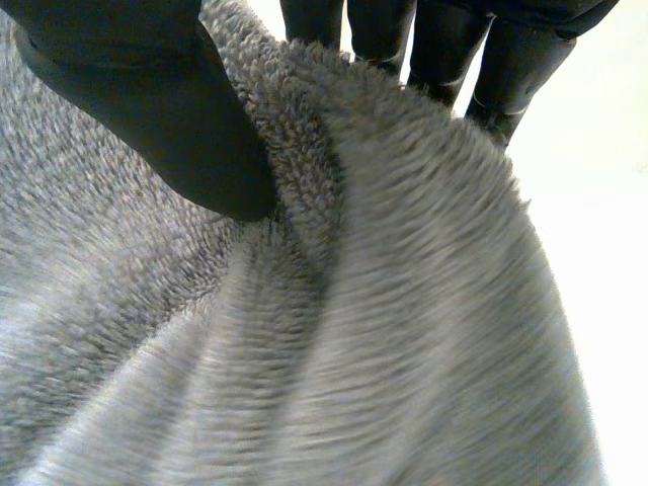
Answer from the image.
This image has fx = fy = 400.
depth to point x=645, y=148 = 45.2 centimeters
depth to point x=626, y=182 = 44.7 centimeters
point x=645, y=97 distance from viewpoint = 44.5 centimeters
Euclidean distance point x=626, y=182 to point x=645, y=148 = 4.8 centimeters
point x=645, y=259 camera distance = 35.3 centimeters
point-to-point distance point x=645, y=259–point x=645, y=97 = 21.4 centimeters
